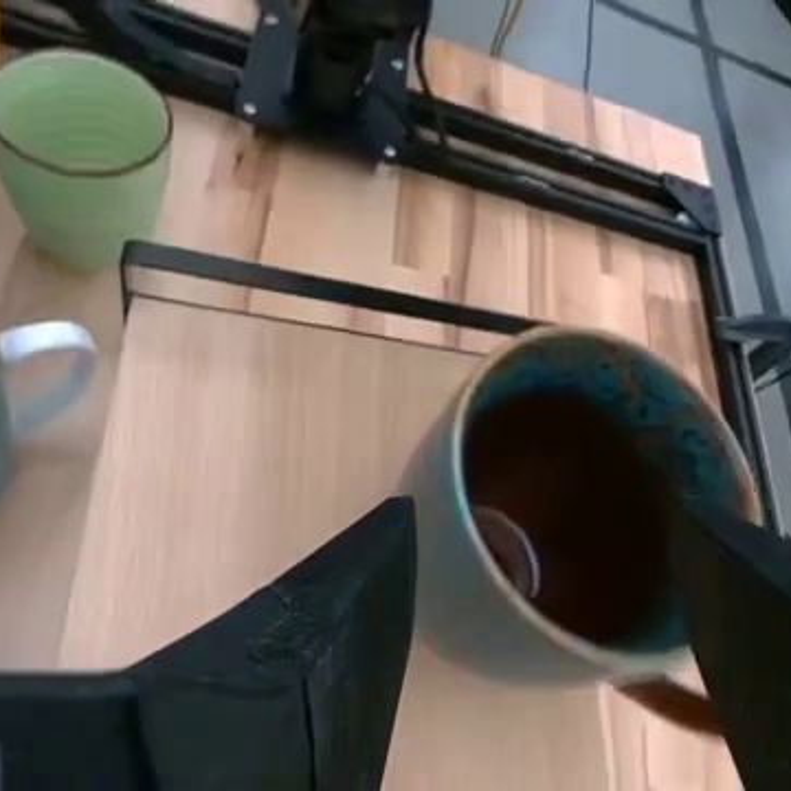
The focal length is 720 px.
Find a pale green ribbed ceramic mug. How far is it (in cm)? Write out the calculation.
Location: (78, 117)
Endpoints: (4, 182), (173, 125)
Apparent size = sqrt((173 - 4)^2 + (182 - 125)^2) = 178 px
Physical size: about 8.8 cm
Distance = focal length * physical size / apparent size = 720 * 8.8 / 178 = 35.6 cm
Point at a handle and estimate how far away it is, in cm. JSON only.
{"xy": [53, 337], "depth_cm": 31.1}
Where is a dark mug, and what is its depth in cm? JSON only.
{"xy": [581, 451], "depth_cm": 26.1}
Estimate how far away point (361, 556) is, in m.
0.083
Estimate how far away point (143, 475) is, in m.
0.257
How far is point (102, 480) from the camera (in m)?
0.252
